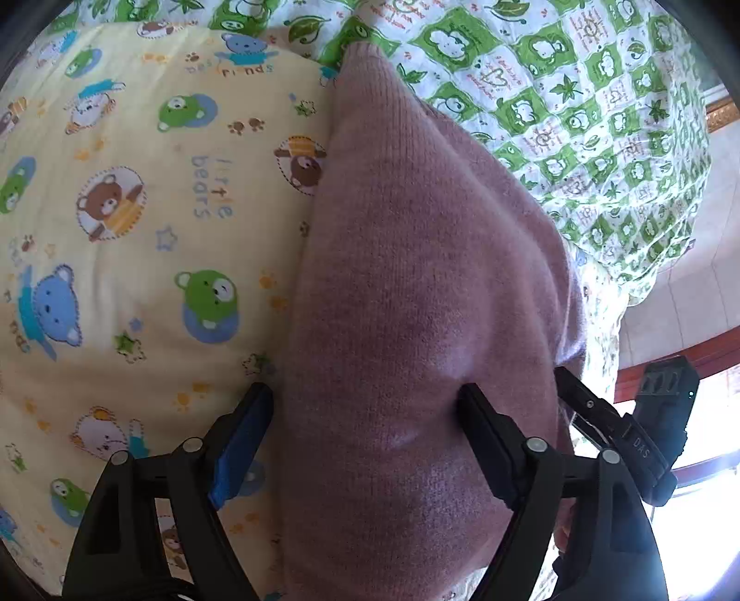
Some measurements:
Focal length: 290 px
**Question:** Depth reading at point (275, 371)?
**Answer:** Around 10.0cm

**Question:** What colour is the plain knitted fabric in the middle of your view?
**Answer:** Dusty pink or mauve

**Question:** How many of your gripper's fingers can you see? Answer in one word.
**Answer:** Two

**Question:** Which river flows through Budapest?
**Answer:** The Danube

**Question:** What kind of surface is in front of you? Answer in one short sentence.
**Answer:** It looks like bedding printed with cartoon animals.

